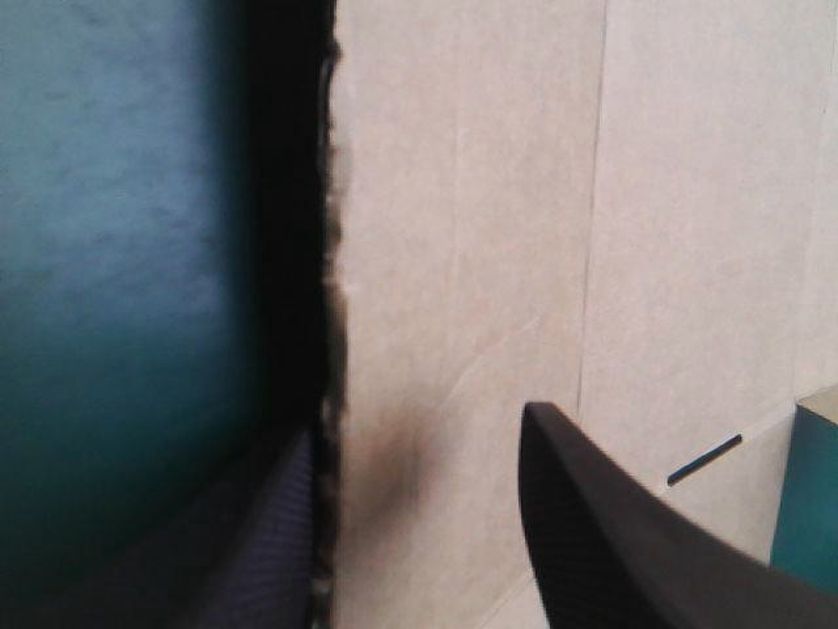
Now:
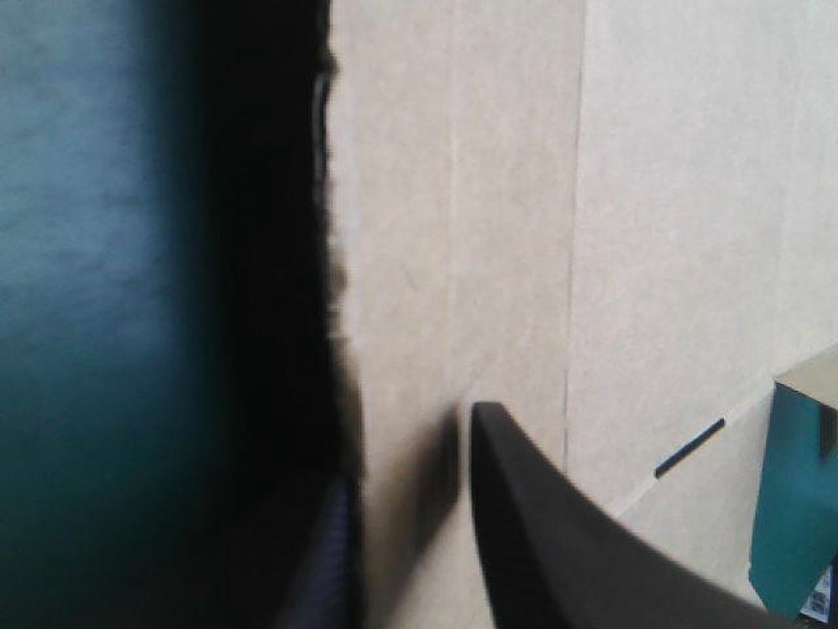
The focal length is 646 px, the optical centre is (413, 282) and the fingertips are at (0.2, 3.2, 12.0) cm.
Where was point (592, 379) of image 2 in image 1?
[606, 377]
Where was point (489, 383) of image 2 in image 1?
[493, 360]
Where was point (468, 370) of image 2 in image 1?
[470, 342]
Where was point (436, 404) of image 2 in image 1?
[435, 368]
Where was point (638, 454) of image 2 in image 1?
[651, 458]
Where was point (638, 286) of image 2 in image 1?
[655, 291]
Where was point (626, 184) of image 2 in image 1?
[645, 191]
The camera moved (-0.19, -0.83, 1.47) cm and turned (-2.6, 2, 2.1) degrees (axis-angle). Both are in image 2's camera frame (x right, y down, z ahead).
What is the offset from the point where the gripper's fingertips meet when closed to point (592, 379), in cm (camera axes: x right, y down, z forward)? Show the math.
Match in image 1: (606, 377)
Lens distortion: small
Without the rotation = (606, 377) rotated by (2.6, -2, -2.1) degrees = (583, 340)
Shift in y = 340 - 379 = -39 px
Pixels from centre = 340 - 282 = 58 px
Depth = (focal length * move down - pixels from centre * move ahead) / shift = (646 * (-0.83) - 58 * 1.47) / (-39) = (-536.18 - 85.26) / (-39) = -621.44 / (-39) = 15.9 cm
Right of the camera = (x - centre x) * depth / focal length = (592 - 413) * 15.9 / 646 = 4.4 cm
Down from the camera = (y - centre y) * depth / focal length = (379 - 282) * 15.9 / 646 = 2.4 cm
From the fingertips = (right, down, depth) - fingertips = (4.4, 2.4, 15.9) - (0.2, 3.2, 12.0) = (4.2, -0.8, 3.9) cm
If I closed now, would that point be between the fingertips? no
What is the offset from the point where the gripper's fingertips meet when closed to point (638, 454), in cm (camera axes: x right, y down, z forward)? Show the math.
Match in image 1: (651, 458)
Lens distortion: small
Without the rotation = (651, 458) rotated by (2.6, -2, -2.1) degrees = (629, 417)
Shift in y = 417 - 454 = -37 px
Pixels from centre = 417 - 282 = 135 px
Depth = (focal length * move down - pixels from centre * move ahead) / shift = (646 * (-0.83) - 135 * 1.47) / (-37) = (-536.18 - 198.45) / (-37) = -734.63 / (-37) = 19.9 cm
Right of the camera = (x - centre x) * depth / focal length = (638 - 413) * 19.9 / 646 = 6.9 cm
Down from the camera = (y - centre y) * depth / focal length = (454 - 282) * 19.9 / 646 = 5.3 cm
From the fingertips = (right, down, depth) - fingertips = (6.9, 5.3, 19.9) - (0.2, 3.2, 12.0) = (6.7, 2.1, 7.9) cm
If I closed now, would that point be between the fingertips? no
